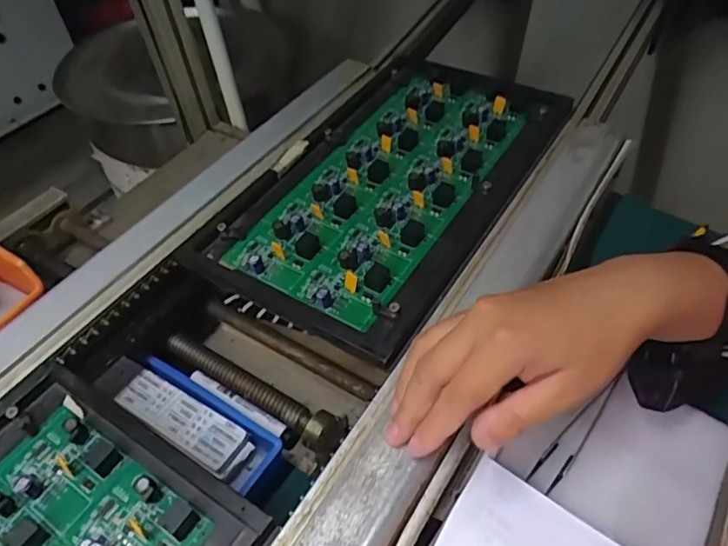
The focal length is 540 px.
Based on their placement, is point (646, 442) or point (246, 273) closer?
point (646, 442)

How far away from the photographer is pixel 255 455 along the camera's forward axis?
1.325ft

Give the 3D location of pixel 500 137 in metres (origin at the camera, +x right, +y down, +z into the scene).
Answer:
(0.125, -0.124, 0.496)

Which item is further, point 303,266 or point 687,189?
point 687,189

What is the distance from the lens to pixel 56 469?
311 mm

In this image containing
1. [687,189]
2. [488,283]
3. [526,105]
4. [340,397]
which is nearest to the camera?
[488,283]

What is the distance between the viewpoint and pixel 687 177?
3.501 feet

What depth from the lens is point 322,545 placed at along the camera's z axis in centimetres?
26.2

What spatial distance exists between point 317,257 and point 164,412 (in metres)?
0.168

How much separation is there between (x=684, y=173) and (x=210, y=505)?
108.8cm

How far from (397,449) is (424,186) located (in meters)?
0.236

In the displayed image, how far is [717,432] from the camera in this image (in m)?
0.350

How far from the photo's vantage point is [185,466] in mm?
299

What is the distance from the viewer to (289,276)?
40.1 centimetres

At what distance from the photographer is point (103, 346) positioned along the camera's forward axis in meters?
0.393

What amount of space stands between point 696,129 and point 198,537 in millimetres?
1011

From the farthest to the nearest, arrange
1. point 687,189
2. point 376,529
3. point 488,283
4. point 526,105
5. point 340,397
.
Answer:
point 687,189 > point 526,105 > point 340,397 > point 488,283 > point 376,529

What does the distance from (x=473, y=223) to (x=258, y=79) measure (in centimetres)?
86.0

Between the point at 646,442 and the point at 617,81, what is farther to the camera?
the point at 617,81

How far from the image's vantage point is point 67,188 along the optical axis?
2532 millimetres

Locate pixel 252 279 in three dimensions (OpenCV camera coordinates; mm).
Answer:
(-83, 5, 402)

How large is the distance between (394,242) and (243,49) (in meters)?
0.873

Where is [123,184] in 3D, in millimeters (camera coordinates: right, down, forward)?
(-460, -169, 1038)
